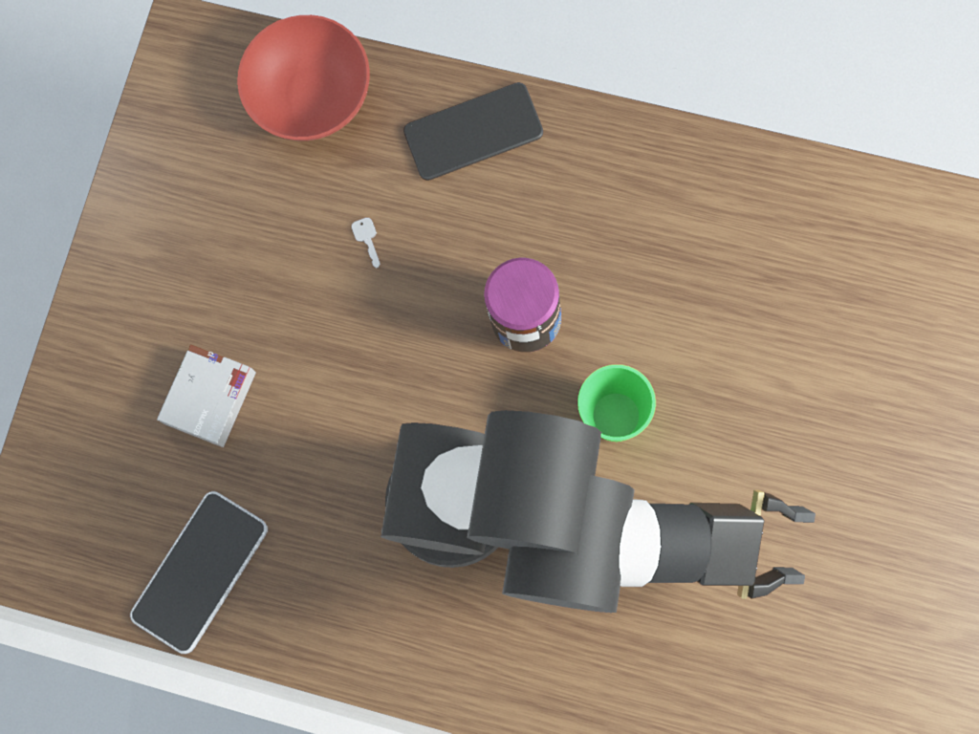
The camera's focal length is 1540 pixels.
distance from the phone at x=199, y=572 to the box at x=206, y=396: 0.6 ft
measured distance pixel x=297, y=135 to the cup at x=617, y=401: 1.5 ft
the can at x=523, y=304 z-depth: 5.0 ft
depth of the box at x=206, y=396: 5.3 ft
the cup at x=617, y=401 z-depth: 5.3 ft
nearest to cam (pixel x=484, y=53|pixel x=297, y=135): pixel x=297, y=135
